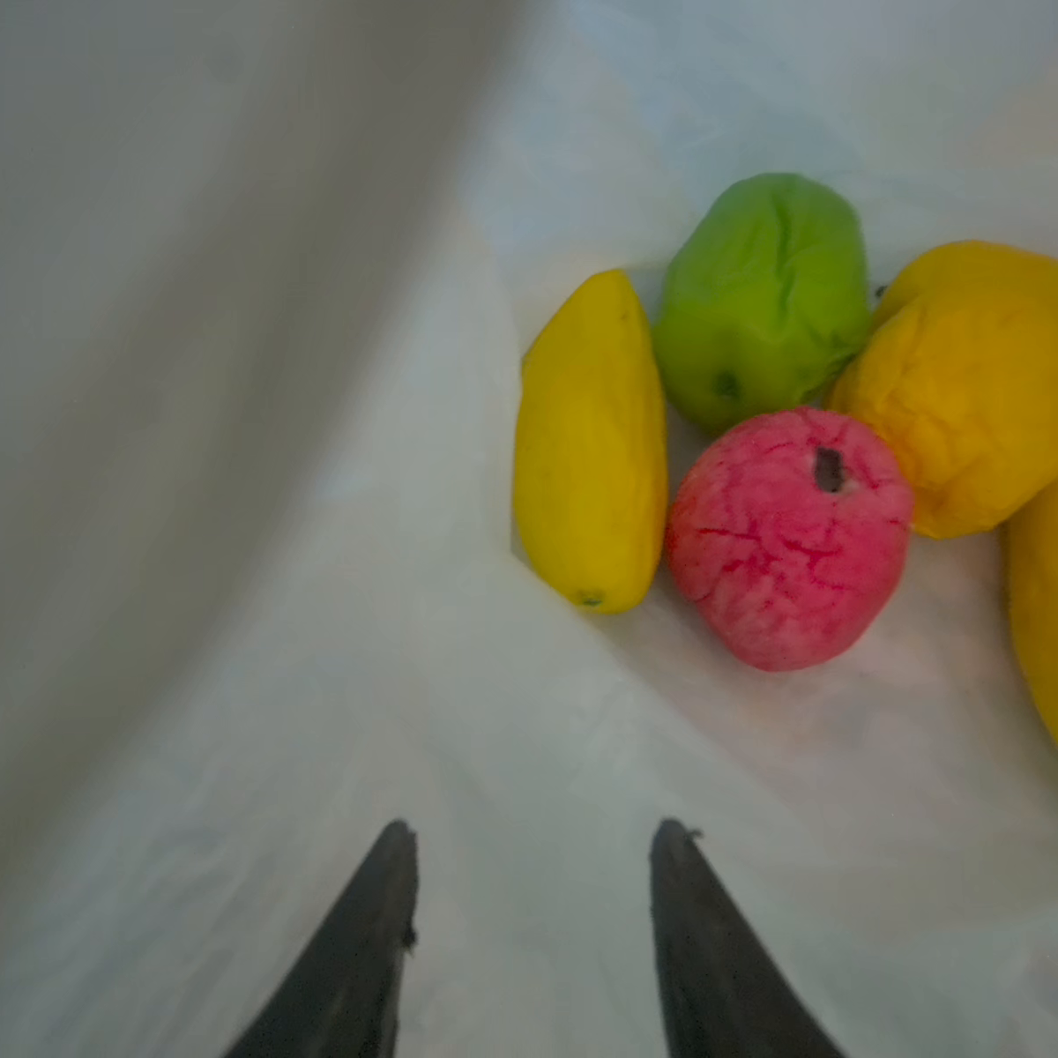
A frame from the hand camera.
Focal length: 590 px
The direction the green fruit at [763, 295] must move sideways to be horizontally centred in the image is left.
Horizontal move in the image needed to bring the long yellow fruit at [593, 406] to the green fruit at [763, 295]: right.
